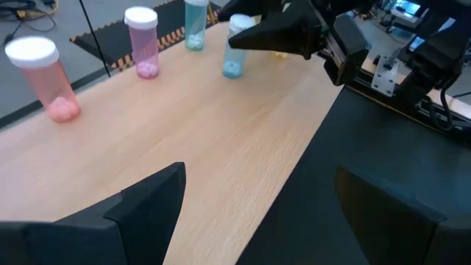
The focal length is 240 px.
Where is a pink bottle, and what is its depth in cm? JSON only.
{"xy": [32, 51], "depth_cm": 15.1}
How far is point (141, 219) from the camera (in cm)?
7.0
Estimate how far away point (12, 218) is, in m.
0.143
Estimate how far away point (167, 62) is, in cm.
26.6
